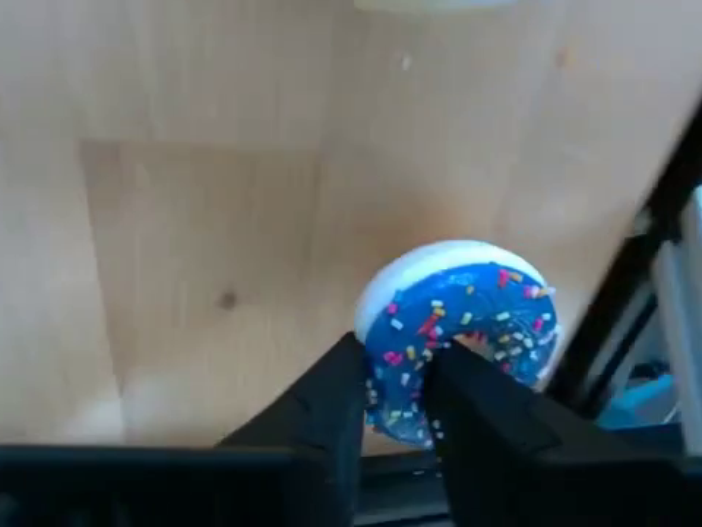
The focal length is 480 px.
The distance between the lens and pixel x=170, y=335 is 11.4 centimetres.
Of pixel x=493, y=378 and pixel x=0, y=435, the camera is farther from pixel x=0, y=435.
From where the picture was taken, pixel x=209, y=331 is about 11.6 centimetres away.
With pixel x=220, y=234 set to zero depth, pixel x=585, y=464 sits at -5.4 centimetres.
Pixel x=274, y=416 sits 6.5 centimetres from the camera.
